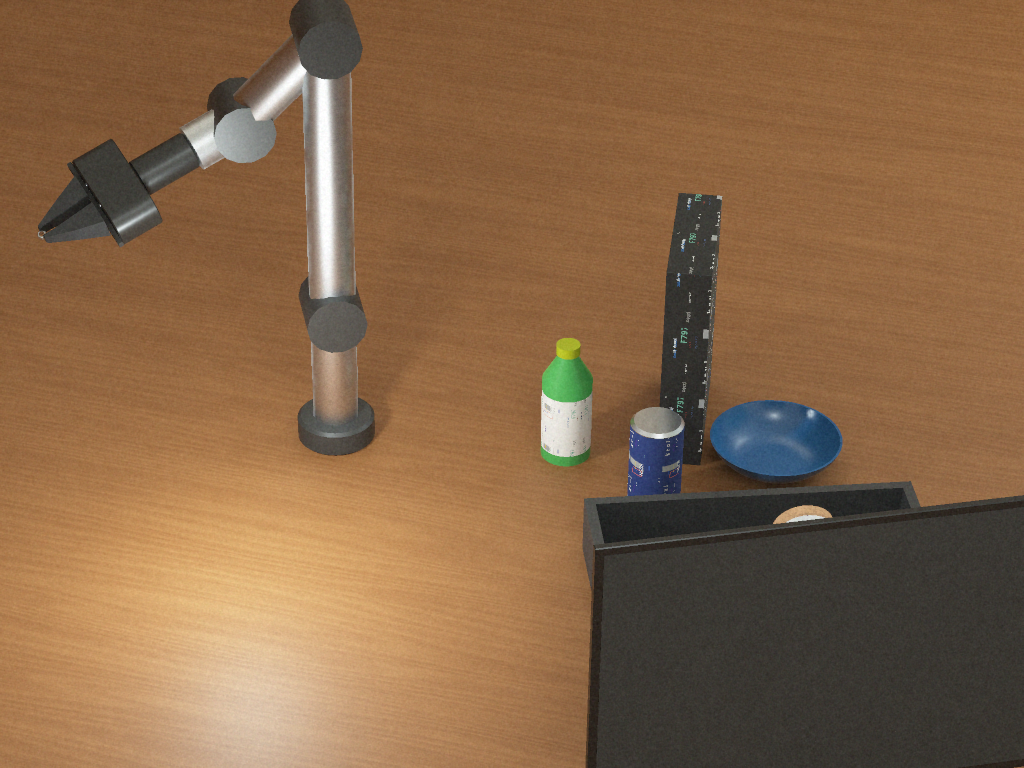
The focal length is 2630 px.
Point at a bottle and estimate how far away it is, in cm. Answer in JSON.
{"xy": [566, 407], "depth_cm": 329.2}
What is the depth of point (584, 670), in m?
3.010
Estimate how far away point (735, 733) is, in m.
2.628
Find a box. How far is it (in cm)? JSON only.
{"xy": [691, 316], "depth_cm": 322.4}
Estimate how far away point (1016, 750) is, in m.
2.722
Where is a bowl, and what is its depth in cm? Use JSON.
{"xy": [776, 440], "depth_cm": 338.7}
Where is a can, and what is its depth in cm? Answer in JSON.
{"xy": [655, 452], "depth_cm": 320.2}
